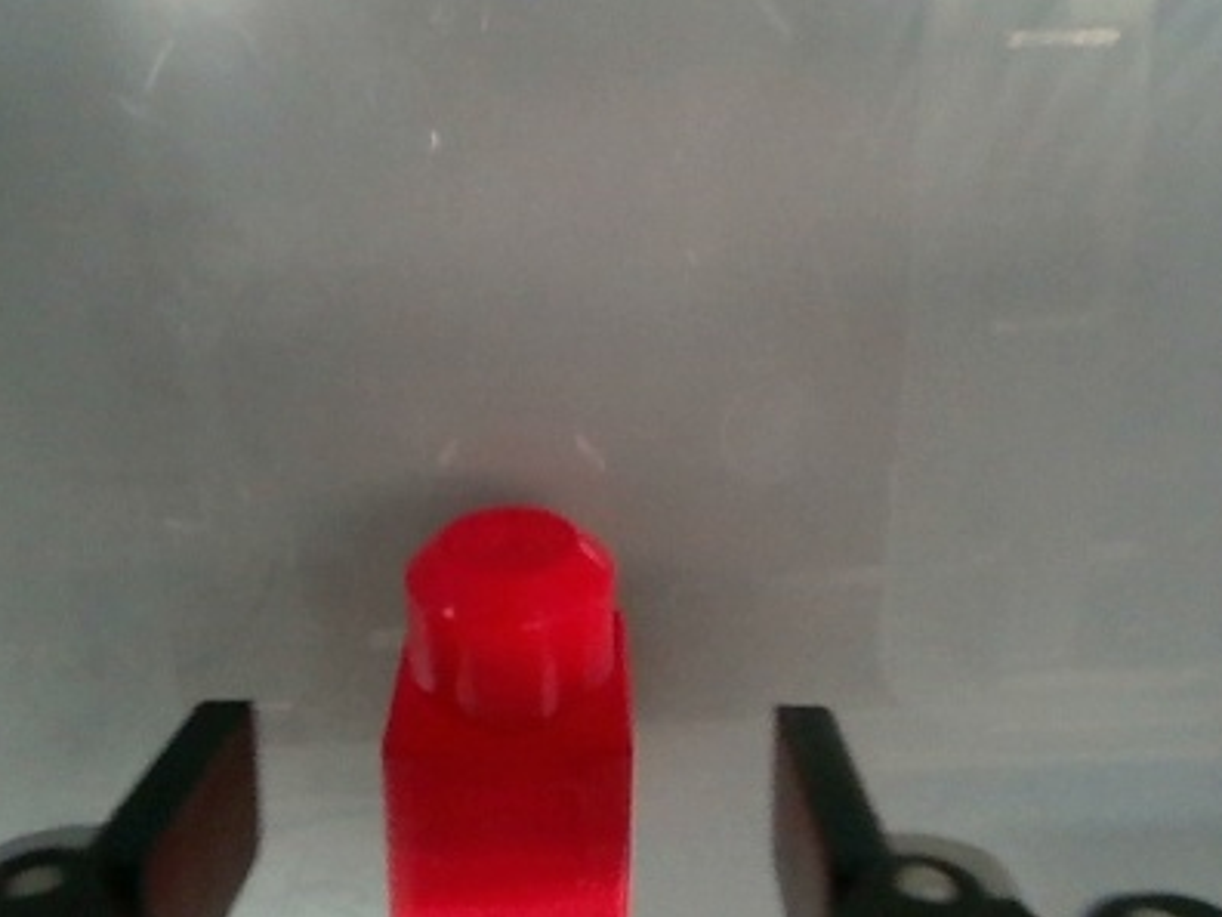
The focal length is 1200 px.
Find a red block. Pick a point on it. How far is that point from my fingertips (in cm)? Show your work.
Where the fingertips would meet: pixel (511, 802), depth ~ 16.4 cm
Red block: pixel (510, 705), depth ~ 14.7 cm
Ahead = object depth - fingertip depth = 14.7 - 16.4 = -1.7 cm
Right of the fingertips ~ 0.1 cm
Down from the fingertips ~ -1.8 cm
Distance = sqrt(ahead**2 + right**2 + down**2) = sqrt((-1.7)**2 + 0.1**2 + (-1.8)**2) = 2.5 cm
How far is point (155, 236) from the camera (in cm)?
15.7
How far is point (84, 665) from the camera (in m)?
0.180
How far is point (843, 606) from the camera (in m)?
0.177
